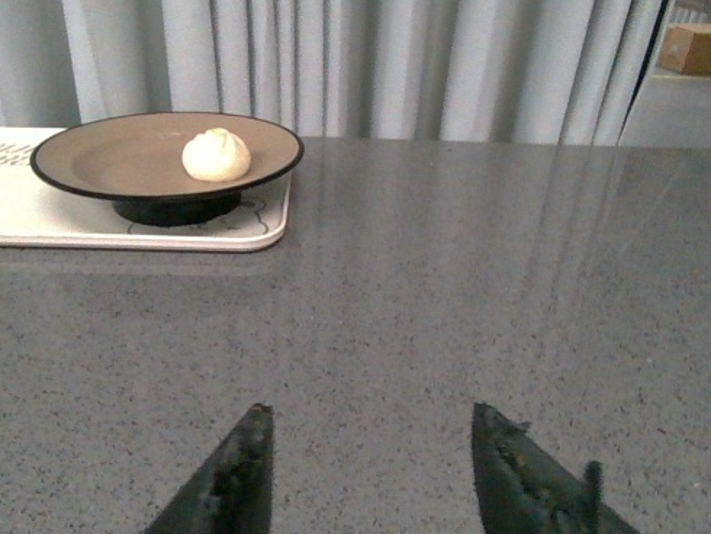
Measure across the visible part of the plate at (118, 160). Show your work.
Physical span ≈ 19.8 cm
Opposite edges: (32, 169), (290, 169)
Span in the image = 290 − 32 = 258 px
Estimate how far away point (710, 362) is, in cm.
33.8
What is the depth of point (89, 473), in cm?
25.6
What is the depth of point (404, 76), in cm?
66.4
